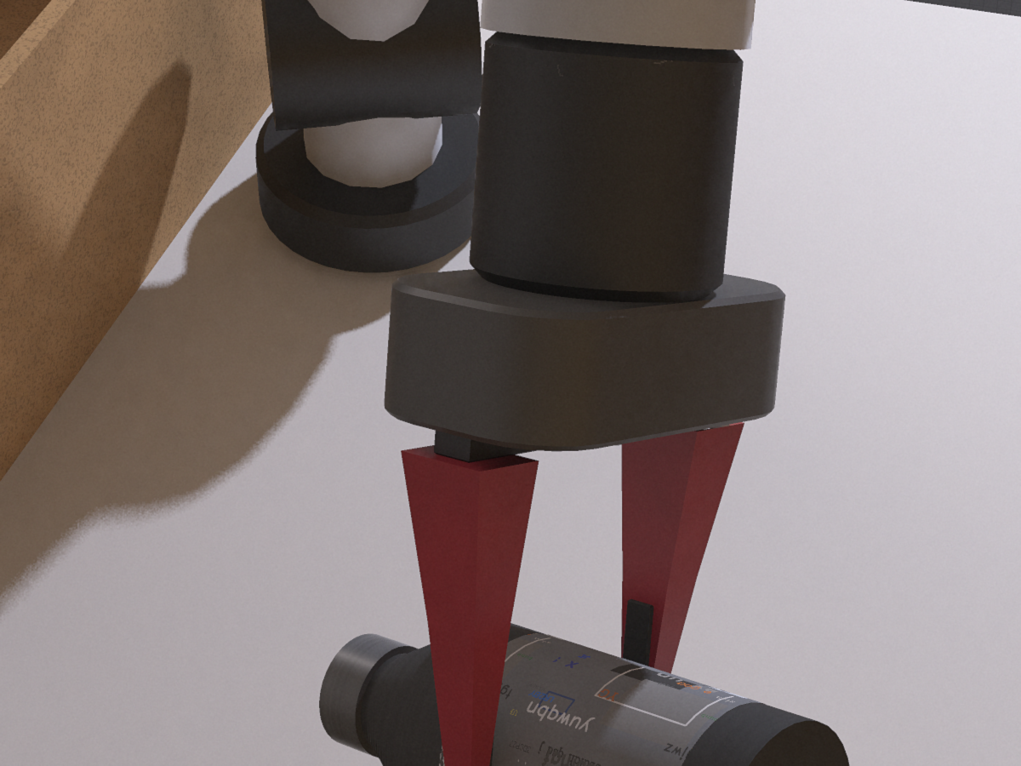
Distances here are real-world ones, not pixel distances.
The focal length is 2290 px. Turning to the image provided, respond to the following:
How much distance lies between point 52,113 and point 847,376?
0.353 m

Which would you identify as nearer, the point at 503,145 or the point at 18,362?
the point at 503,145

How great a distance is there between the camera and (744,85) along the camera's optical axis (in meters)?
1.117

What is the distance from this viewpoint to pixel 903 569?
915 mm

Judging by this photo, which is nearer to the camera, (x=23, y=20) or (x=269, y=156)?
(x=269, y=156)

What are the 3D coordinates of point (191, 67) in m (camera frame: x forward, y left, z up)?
(1.004, 0.140, 0.138)

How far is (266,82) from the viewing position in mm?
1090

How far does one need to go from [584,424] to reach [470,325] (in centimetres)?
3.3

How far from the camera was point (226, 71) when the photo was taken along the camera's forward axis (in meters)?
1.041

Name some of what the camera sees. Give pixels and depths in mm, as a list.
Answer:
- bottle [563,711]: 531 mm

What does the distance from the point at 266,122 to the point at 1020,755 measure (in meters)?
0.440

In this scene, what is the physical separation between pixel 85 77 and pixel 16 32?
0.790 ft

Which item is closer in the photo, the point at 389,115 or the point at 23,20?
the point at 389,115

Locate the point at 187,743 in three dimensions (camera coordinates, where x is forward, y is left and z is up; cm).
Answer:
(85.5, 12.1, -13.5)

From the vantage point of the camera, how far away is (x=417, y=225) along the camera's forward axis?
3.296 feet

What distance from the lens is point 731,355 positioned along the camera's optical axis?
0.534m

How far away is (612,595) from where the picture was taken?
0.904 m

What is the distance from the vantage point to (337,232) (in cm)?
100.4
